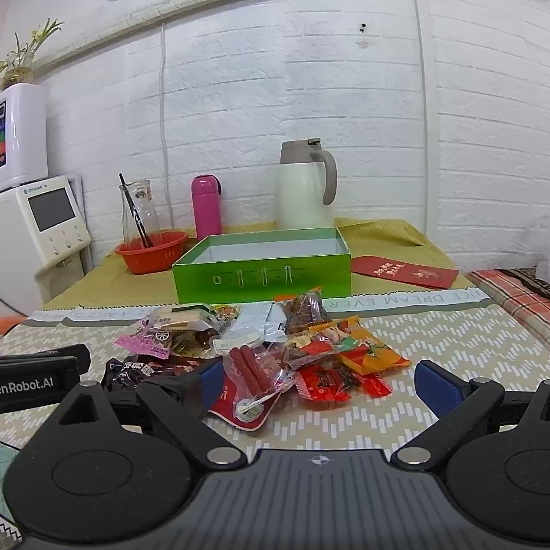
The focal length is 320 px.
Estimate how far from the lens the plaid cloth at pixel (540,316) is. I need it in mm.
538
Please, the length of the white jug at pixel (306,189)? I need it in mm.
185
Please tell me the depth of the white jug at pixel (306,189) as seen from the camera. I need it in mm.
647
